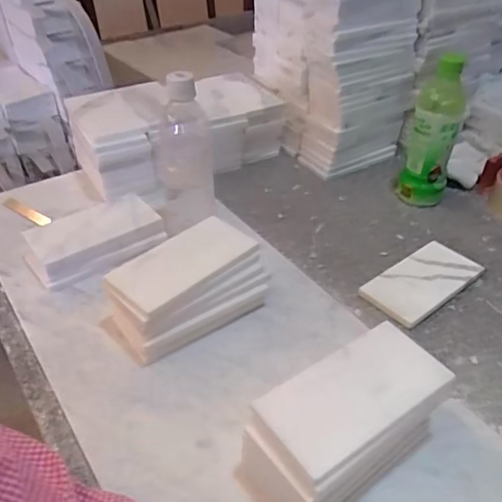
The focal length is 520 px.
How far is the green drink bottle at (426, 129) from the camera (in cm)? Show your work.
Edges: (455, 52), (413, 205)
True span ≈ 22.2 cm
Span in pixels = √((455 - 413)² + (205 - 52)²) = 159 px
Distance = focal length · true span / span in pixels = 520 · 22.2 / 159 = 72.6 cm
